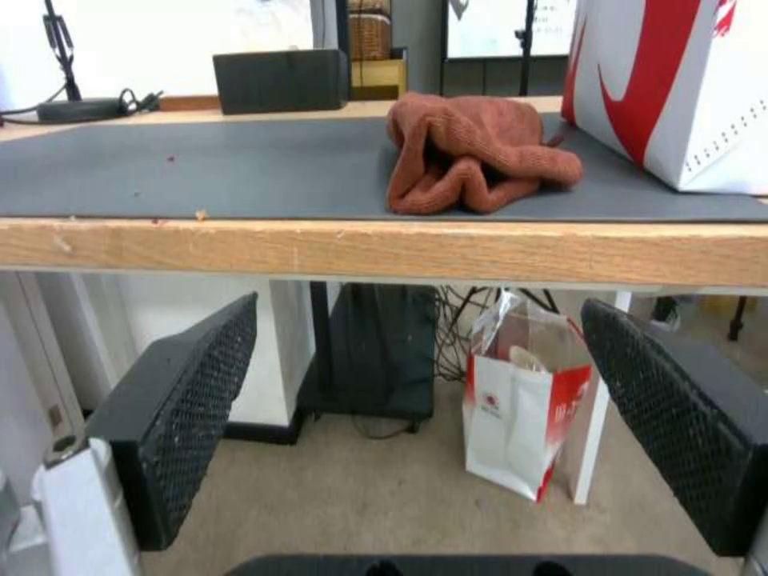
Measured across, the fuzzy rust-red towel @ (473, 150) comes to 7.0 cm.
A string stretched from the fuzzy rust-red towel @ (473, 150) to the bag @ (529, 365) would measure 89.9 cm.
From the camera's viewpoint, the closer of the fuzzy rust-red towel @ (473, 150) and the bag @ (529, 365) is the fuzzy rust-red towel.
